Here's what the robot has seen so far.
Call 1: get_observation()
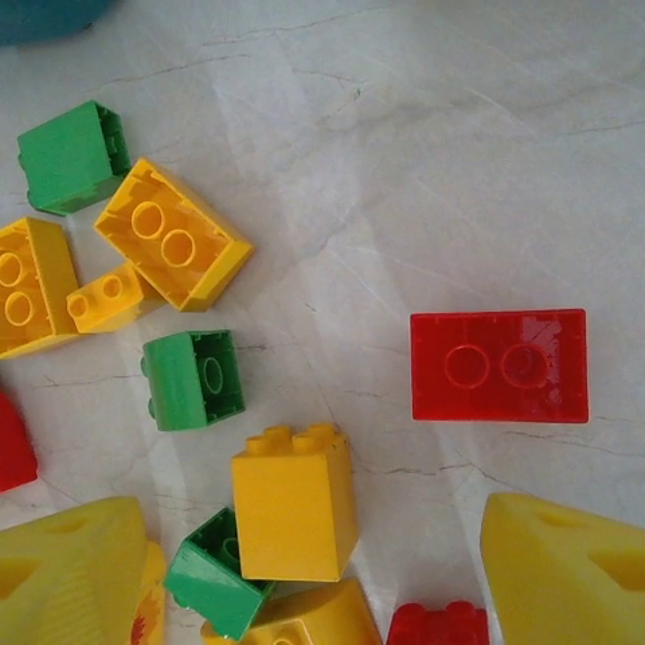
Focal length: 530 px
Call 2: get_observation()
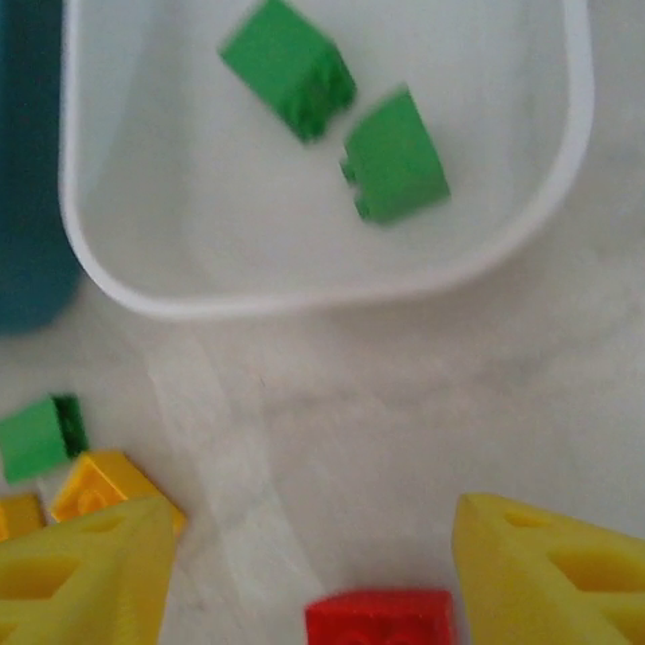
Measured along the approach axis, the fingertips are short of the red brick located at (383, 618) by 0.043 m.
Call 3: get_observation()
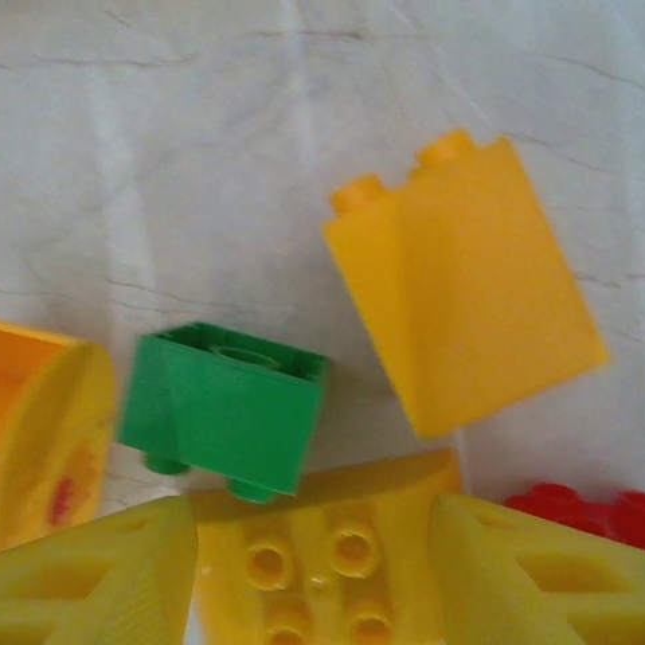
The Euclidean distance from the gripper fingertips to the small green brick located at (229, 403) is 0.027 m.
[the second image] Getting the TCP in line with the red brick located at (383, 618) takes 0.025 m to the right and 0.088 m down.
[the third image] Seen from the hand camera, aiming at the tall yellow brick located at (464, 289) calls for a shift up.
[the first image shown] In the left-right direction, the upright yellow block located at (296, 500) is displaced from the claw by 0.004 m to the left.
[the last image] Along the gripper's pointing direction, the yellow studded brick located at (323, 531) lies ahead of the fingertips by 0.005 m.
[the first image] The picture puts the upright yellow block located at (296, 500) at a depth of 0.160 m.
